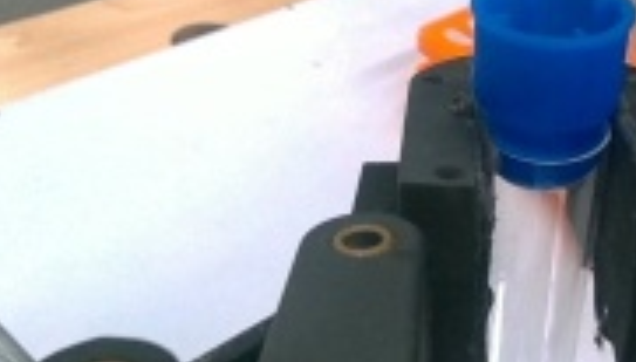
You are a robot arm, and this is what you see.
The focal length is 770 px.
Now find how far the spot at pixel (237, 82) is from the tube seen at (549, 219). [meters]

The distance is about 0.366 m.

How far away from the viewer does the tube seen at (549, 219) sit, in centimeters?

Roughly 9.1 cm.

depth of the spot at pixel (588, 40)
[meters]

Roughly 0.078 m.

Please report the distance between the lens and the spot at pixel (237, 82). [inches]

17.5 in, roughly.

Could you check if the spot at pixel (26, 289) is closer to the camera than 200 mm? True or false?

false

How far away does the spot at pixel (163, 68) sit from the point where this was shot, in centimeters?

Approximately 44.7 cm.

